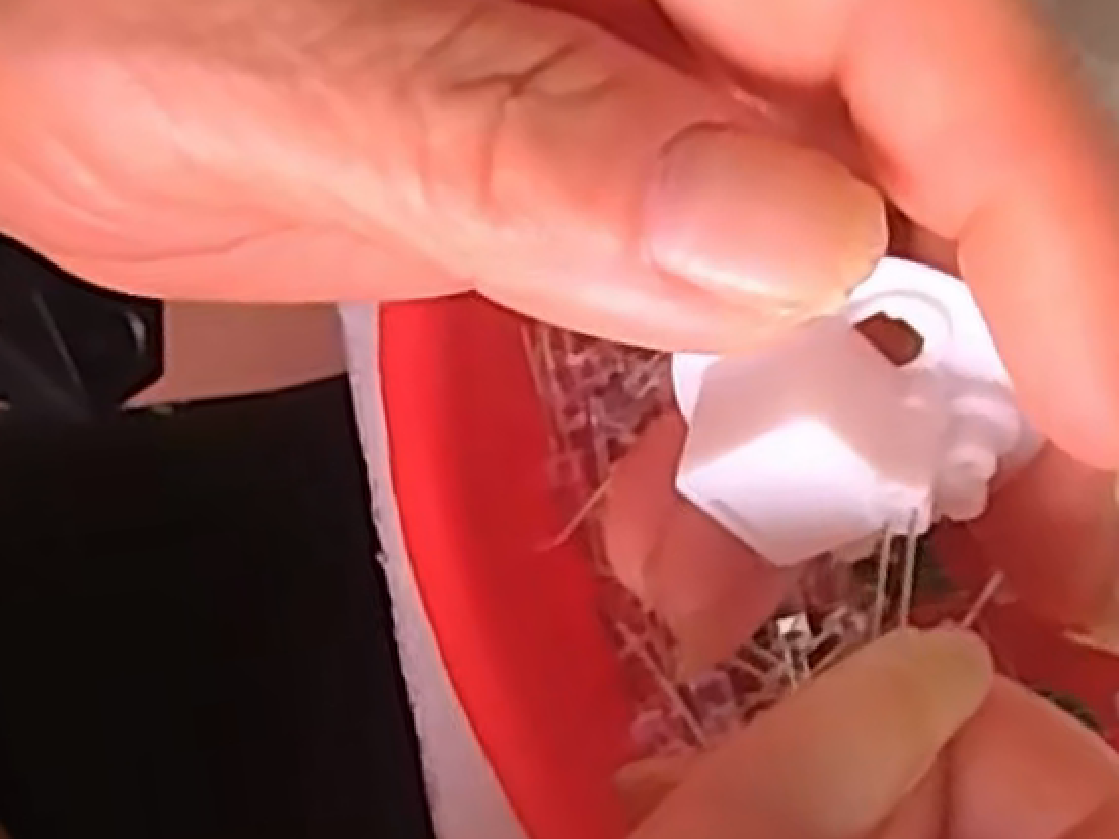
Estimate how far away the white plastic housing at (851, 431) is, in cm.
12.6
